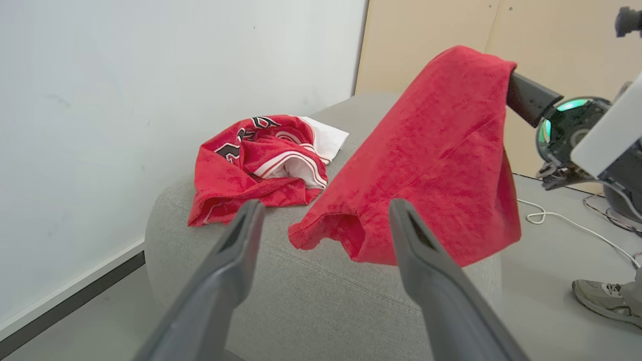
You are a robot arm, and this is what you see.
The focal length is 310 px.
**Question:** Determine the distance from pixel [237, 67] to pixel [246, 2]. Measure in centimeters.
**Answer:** 16.9 cm

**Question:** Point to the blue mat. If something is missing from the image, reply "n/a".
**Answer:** n/a

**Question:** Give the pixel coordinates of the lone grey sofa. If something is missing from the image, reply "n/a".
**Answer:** [324, 298]

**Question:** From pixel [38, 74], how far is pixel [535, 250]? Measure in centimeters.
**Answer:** Around 133.1 cm.

